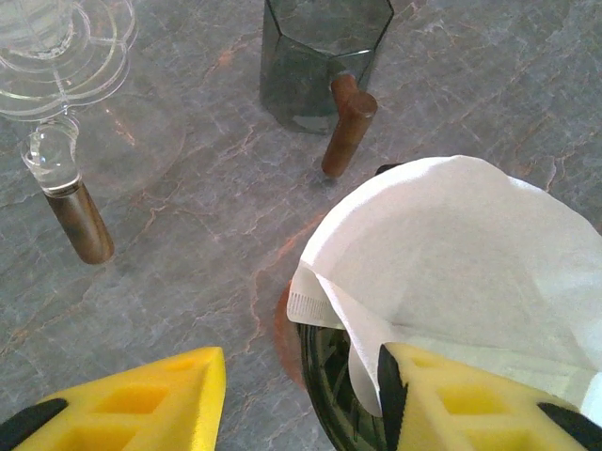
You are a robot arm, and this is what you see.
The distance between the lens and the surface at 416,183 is 0.12 m.
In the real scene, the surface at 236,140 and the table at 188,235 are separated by 0.09 m, point to point.
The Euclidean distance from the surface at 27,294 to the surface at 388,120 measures 0.32 m.
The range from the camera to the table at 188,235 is 0.29 m.
